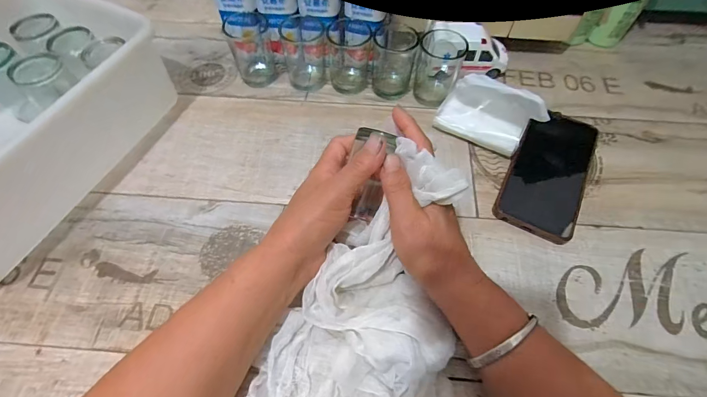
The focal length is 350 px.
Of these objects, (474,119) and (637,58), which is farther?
(637,58)

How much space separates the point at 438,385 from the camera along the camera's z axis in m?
0.272

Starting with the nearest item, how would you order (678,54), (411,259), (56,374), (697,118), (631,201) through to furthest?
(411,259) < (56,374) < (631,201) < (697,118) < (678,54)

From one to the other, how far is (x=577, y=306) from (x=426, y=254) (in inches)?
6.78

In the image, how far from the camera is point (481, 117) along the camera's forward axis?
38.7 cm

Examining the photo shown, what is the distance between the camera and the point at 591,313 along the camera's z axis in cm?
30.8

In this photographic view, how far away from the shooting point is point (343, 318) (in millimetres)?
274

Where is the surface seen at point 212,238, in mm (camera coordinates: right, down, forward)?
(-139, 40, 343)

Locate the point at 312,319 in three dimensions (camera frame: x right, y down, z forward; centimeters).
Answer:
(-3.3, 9.7, 27.8)

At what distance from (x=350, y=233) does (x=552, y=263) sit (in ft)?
0.659

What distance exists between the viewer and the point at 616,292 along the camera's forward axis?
319mm

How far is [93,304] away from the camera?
0.310 m

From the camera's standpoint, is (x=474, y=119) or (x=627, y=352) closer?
(x=627, y=352)

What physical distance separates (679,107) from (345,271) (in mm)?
467

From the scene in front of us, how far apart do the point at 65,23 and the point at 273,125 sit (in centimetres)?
25.9

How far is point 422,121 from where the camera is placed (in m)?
0.417

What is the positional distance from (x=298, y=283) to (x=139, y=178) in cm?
23.7

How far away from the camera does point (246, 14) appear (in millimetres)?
417

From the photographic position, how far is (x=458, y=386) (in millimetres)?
280

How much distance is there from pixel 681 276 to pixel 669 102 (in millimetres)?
234

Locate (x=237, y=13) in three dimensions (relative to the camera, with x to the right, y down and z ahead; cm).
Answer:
(-13.8, -22.1, 41.5)

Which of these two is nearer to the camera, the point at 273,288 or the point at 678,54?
the point at 273,288

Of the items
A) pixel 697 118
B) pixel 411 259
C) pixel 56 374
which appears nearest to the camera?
pixel 411 259
